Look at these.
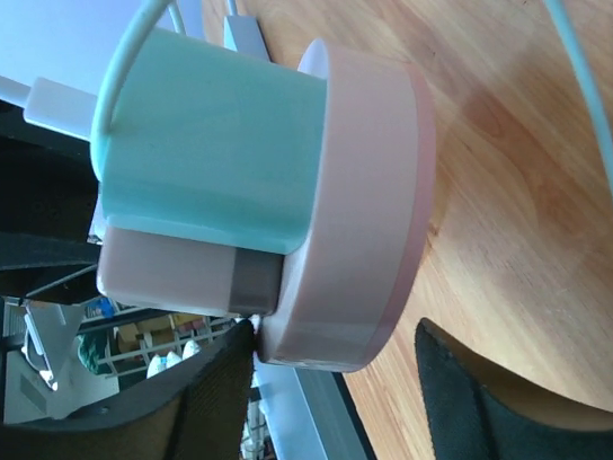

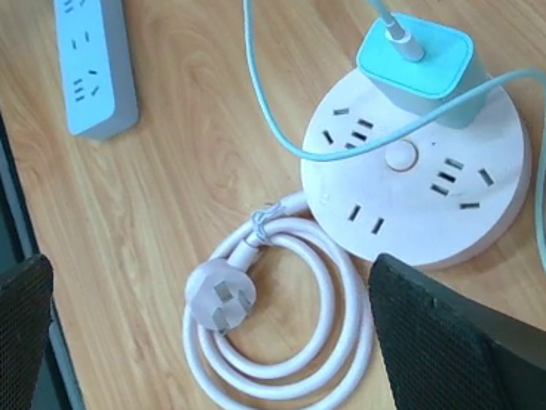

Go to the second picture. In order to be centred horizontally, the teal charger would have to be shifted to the left.
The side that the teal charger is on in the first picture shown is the left.
